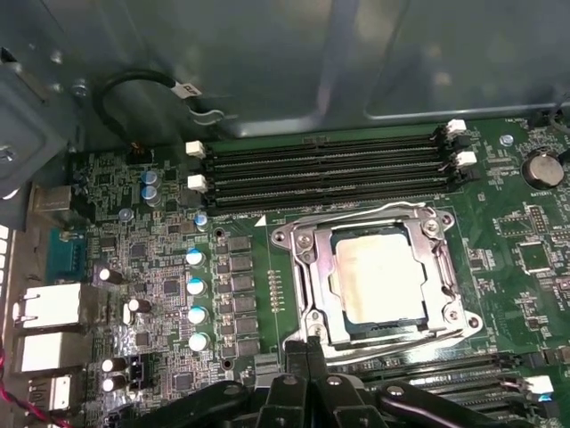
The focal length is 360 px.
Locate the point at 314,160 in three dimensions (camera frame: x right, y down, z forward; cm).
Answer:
(1.8, -3.2, 20.2)

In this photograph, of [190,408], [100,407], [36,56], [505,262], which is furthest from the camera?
[505,262]

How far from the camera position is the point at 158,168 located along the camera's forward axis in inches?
7.95

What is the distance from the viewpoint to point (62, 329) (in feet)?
0.50

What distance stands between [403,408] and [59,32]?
172 mm

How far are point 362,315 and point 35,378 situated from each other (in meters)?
0.15

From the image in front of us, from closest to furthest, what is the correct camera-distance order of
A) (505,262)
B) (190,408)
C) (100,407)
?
(190,408)
(100,407)
(505,262)

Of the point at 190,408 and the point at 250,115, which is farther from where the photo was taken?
the point at 250,115

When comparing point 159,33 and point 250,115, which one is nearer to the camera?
point 159,33

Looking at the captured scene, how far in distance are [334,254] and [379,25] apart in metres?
0.11

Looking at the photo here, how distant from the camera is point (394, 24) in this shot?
14.5 centimetres

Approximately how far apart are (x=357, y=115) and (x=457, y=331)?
12.8 centimetres

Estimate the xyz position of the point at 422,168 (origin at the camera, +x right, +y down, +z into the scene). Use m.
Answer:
(0.080, -0.029, 0.203)

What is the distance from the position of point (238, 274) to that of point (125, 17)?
0.398 feet

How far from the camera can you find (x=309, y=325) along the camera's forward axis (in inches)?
6.83

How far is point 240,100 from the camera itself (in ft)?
0.60

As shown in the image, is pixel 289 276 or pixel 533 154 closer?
pixel 289 276

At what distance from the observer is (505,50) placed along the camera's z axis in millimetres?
167

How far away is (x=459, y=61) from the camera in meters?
0.17

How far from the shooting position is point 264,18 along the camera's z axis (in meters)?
0.14

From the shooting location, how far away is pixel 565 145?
21.7 cm

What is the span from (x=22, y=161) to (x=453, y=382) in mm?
212

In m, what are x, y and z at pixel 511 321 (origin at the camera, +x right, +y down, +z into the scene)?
(0.119, 0.054, 0.182)
